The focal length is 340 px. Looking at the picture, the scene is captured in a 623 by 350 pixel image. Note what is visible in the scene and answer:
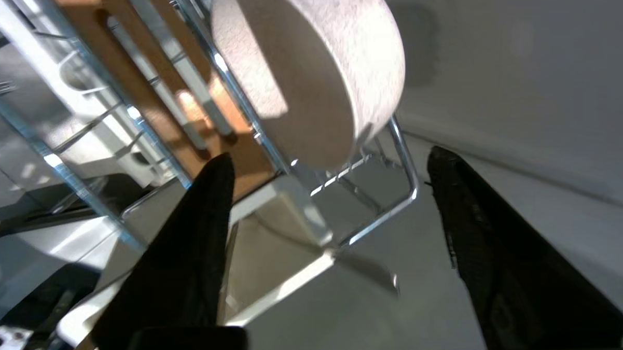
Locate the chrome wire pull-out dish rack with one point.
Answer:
(390,196)

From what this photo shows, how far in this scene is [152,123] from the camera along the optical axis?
178 millimetres

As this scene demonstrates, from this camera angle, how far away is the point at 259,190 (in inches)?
8.07

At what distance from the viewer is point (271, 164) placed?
0.204 metres

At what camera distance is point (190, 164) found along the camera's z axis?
0.189 m

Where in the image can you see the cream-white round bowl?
(308, 65)
